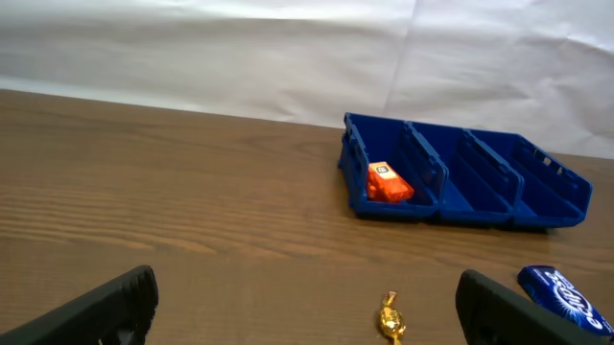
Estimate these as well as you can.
| in-plane offset from the gripper axis to the gold candy | 70 mm right, 157 mm down. |
| gap fingertips the orange plastic mint box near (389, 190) | 309 mm. |
| fingertips → the blue three-compartment plastic tray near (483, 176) | 425 mm. |
| measured depth of the gold candy | 268 mm. |
